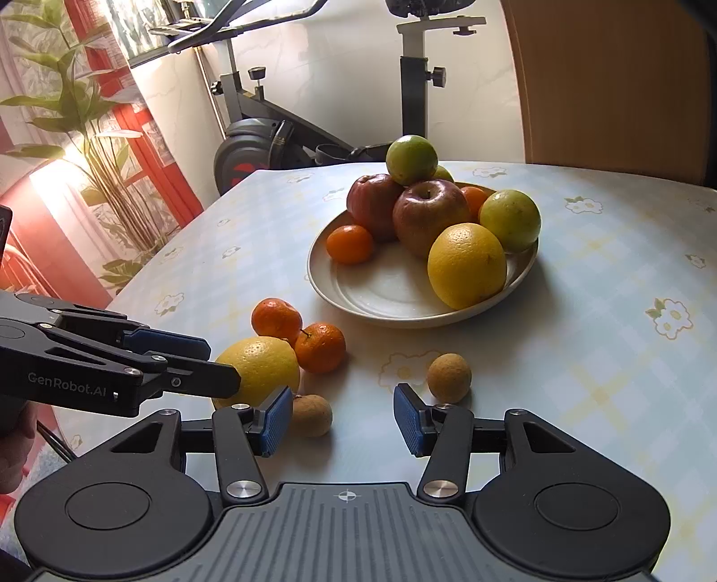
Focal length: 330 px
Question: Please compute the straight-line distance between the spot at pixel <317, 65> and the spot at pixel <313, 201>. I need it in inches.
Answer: 34.0 in

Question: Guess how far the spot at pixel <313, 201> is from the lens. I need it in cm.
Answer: 43.8 cm

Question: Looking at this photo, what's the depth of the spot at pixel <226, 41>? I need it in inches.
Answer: 27.4 in

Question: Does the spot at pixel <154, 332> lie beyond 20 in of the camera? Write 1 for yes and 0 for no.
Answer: 0

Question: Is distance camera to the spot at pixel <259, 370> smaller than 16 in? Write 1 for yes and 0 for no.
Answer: 1

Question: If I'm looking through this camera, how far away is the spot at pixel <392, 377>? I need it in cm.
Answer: 21.3 cm

